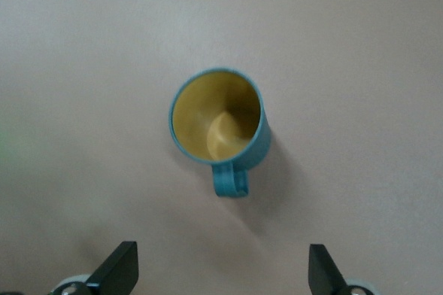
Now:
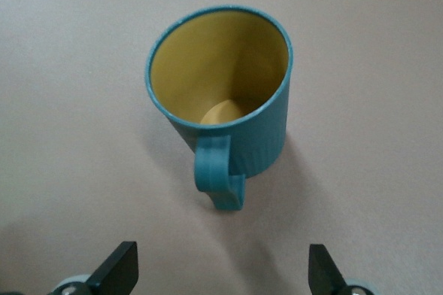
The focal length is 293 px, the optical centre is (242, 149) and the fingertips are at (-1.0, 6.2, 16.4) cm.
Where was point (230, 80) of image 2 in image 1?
[224, 102]
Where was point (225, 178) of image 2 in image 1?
[233, 189]
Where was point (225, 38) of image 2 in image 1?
[216, 84]
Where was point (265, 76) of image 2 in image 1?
[248, 98]
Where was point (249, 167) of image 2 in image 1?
[248, 166]
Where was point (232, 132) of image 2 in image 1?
[233, 161]
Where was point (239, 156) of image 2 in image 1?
[240, 165]
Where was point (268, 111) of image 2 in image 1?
[255, 143]
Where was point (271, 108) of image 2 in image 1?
[257, 140]
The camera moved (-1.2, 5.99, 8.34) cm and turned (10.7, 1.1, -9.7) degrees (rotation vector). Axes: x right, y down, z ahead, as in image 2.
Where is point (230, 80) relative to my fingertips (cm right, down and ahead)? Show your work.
Match in image 1: (224, 102)
Lens distortion: small
With the camera's turn undone = (224, 102) rotated by (-10.7, -1.1, 9.7) degrees = (222, 154)
Disparity in y = 154 - 80 = 74 px
Pixels from centre = 154 - 149 = 5 px
Depth = (focal length * move down - pixels from centre * move ahead) / disparity = (293 * 5.99 - 5 * 8.34) / 74 = (1755.07 - 41.7) / 74 = 1713.37 / 74 = 23.2 cm
Right of the camera = (x - centre x) * depth / focal length = (230 - 242) * 23.2 / 293 = -1.0 cm
Down from the camera = (y - centre y) * depth / focal length = (80 - 149) * 23.2 / 293 = -5.5 cm
Offset = (right, down, depth) - fingertips = (-1.0, -5.5, 23.2) - (-1.0, 6.2, 16.4) = (0.0, -11.7, 6.8) cm
Would closing now pinch that exact spot? no
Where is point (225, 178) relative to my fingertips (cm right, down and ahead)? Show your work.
Match in image 1: (233, 189)
Lens distortion: small
With the camera's turn undone = (233, 189) rotated by (-10.7, -1.1, 9.7) degrees = (215, 244)
Disparity in y = 244 - 178 = 66 px
Pixels from centre = 244 - 149 = 95 px
Depth = (focal length * move down - pixels from centre * move ahead) / disparity = (293 * 5.99 - 95 * 8.34) / 66 = (1755.07 - 792.3) / 66 = 962.77 / 66 = 14.6 cm
Right of the camera = (x - centre x) * depth / focal length = (225 - 242) * 14.6 / 293 = -0.8 cm
Down from the camera = (y - centre y) * depth / focal length = (178 - 149) * 14.6 / 293 = 1.4 cm
Offset = (right, down, depth) - fingertips = (-0.8, 1.4, 14.6) - (-1.0, 6.2, 16.4) = (0.2, -4.8, -1.8) cm
Would closing now pinch that exact spot? no
